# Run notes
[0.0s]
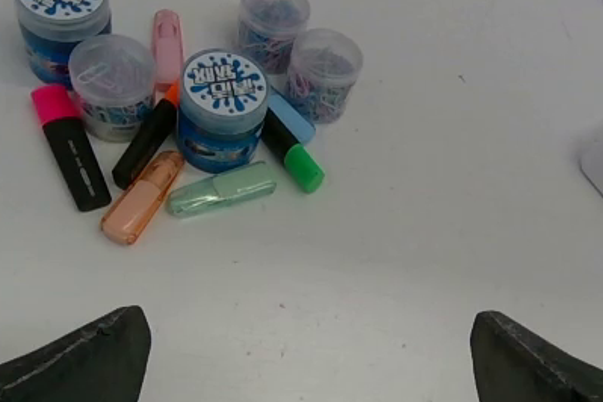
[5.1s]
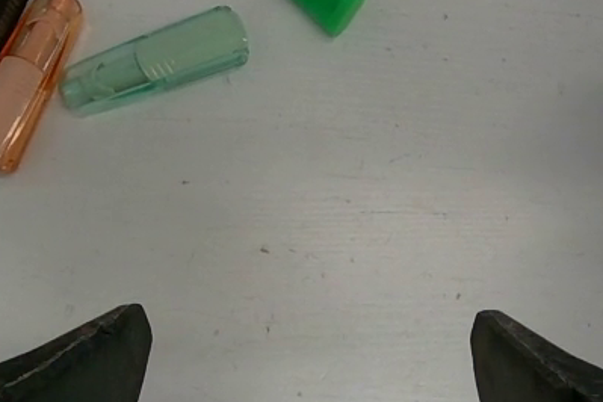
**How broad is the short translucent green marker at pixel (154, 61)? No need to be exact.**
Around 25 millimeters

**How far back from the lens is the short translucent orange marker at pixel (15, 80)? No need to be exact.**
Around 248 millimeters

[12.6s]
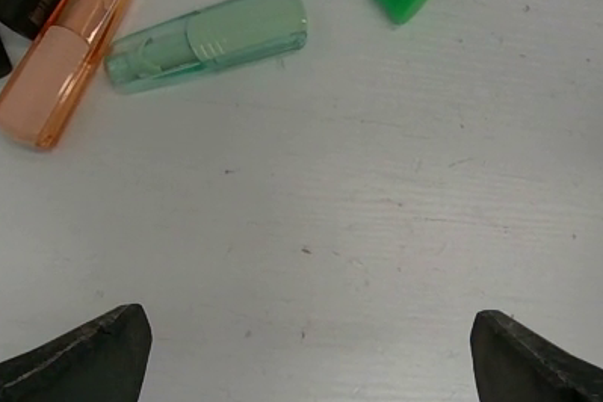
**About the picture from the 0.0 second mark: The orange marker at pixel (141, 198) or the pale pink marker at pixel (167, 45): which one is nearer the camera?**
The orange marker

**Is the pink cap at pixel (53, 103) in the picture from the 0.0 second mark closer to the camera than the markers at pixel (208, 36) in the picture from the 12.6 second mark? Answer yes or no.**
No

